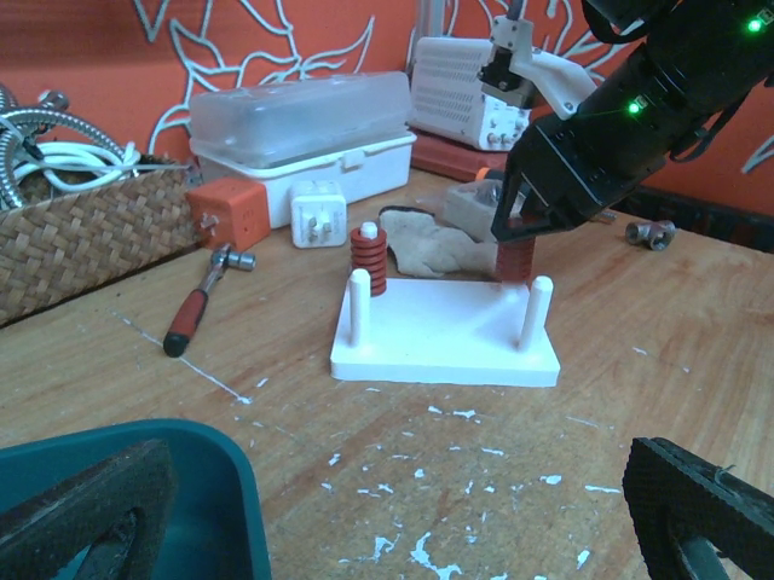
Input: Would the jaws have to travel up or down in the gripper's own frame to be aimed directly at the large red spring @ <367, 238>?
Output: Down
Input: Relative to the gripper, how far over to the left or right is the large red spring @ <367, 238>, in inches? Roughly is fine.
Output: Left 1 in
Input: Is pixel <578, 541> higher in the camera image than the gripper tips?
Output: No
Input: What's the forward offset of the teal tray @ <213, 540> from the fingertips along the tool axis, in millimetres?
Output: 79 mm
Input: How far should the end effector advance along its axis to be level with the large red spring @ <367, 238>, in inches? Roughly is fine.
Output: 11 in
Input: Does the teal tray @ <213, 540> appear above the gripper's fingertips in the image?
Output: No
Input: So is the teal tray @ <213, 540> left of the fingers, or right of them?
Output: Left
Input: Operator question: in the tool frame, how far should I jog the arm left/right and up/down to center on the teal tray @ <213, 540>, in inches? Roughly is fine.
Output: Left 4 in, then down 5 in
